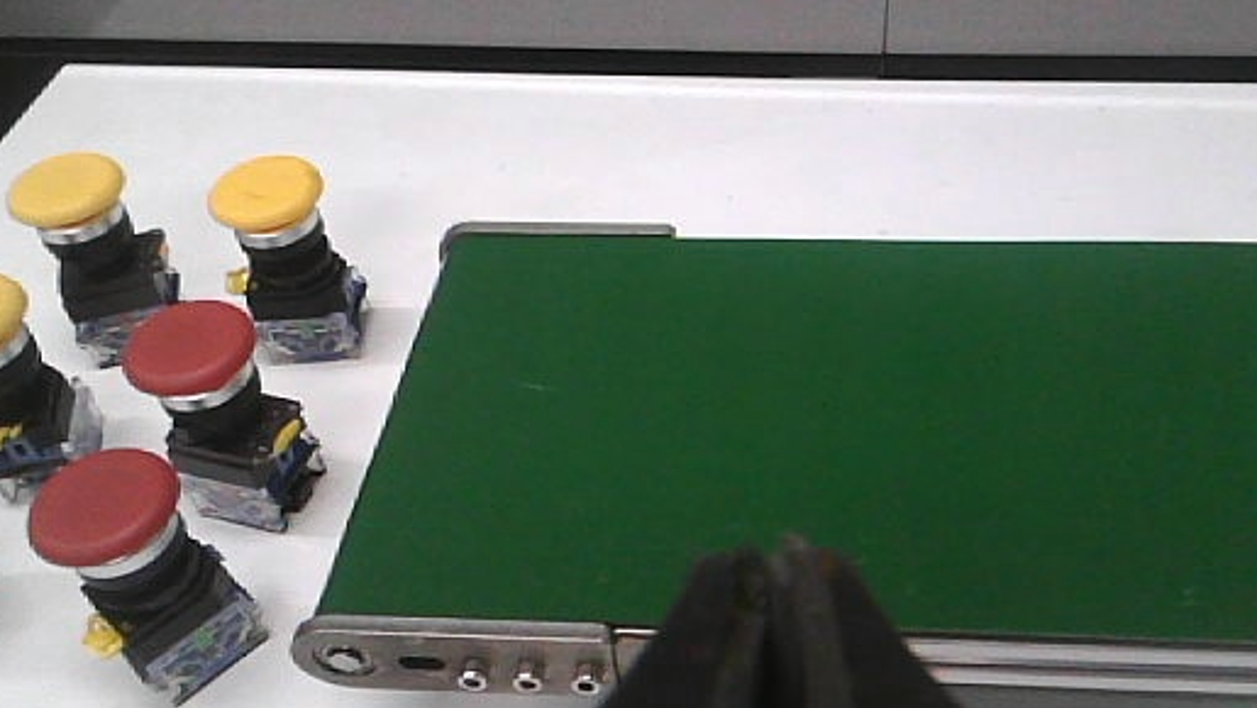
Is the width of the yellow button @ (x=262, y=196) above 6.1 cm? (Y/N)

N

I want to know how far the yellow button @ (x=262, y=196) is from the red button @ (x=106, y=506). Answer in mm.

132 mm

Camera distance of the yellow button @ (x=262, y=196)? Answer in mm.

412 mm

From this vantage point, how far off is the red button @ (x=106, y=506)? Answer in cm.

32.0 cm

